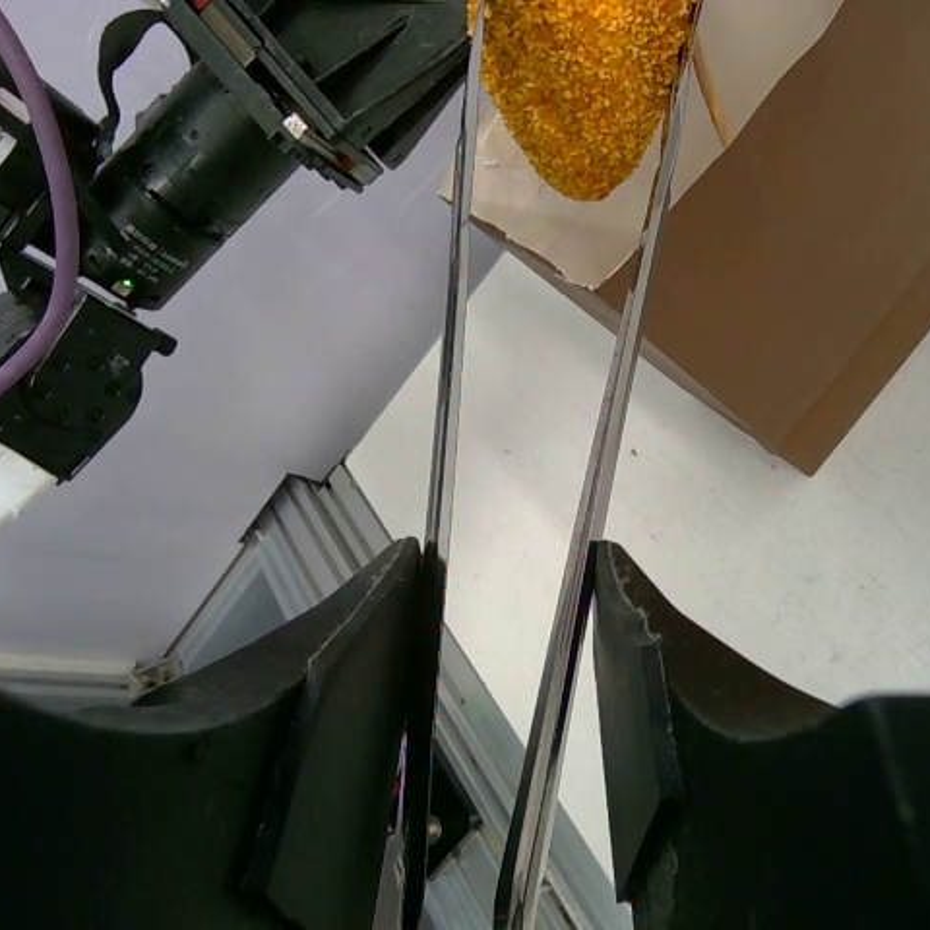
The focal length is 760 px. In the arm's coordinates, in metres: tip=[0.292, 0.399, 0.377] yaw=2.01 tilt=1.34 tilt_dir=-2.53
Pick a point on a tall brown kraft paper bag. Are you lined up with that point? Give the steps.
Tall brown kraft paper bag: pixel (872, 179)
Spot straight below the gripper: (896, 712)
Error right in the image ≈ 0.060 m, ignoring height (the point only appears left of the landing spot because of the viewpoint)
Error up in the image ≈ 0.207 m
Image right, in the arm's axes = (cos(yaw), sin(yaw)) = (cos(2.01), sin(2.01)) = (-0.425, 0.905)
Image up, in the arm's axes = (-sin(yaw), cos(yaw)) = (-0.905, -0.425)
Move = error right × image right + error up × image up = 0.060 × (-0.425, 0.905) + 0.207 × (-0.905, -0.425) = (-0.213, -0.034) m
Target = tip + move = (0.292, 0.399) + (-0.213, -0.034) = (0.079, 0.365) m
Distance to move = √((-0.213)² + (-0.034)²) = 0.216 m
Lined up (within 0.02 m)? 0.216 ≥ 0.02, so no
